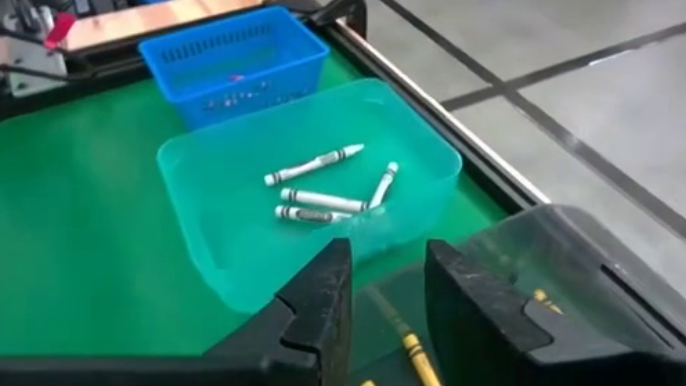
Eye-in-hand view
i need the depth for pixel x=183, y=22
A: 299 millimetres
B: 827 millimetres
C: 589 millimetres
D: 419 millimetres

C

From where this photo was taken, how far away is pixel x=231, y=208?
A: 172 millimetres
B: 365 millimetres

B

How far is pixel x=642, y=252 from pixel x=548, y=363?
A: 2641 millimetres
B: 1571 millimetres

B

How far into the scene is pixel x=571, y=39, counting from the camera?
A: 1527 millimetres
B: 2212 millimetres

B

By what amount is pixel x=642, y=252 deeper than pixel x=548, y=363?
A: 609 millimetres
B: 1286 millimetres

B

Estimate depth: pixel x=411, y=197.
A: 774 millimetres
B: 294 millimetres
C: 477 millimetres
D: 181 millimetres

B

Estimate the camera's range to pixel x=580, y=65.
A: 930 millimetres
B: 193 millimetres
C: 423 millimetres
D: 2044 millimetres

D

